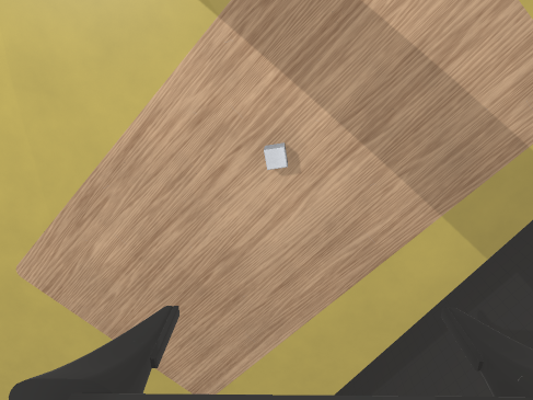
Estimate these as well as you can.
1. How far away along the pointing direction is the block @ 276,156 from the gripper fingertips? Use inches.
Along the tool axis, the block @ 276,156 sits beyond the tool tip by 9.5 inches.
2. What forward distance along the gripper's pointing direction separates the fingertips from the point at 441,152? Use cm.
In the gripper's forward direction, the gap from the tips to the point at 441,152 measures 26.0 centimetres.
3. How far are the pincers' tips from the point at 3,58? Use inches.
The distance from the fingertips to the point at 3,58 is 15.8 inches.
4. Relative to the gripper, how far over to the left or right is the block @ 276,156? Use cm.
The side offset from the fingertips to the block @ 276,156 works out to 1.6 centimetres to the left.
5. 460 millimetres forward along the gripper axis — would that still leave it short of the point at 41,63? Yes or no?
no
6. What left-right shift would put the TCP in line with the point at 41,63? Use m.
The left-right offset of the point at 41,63 with respect to the end effector is 0.251 metres to the left.
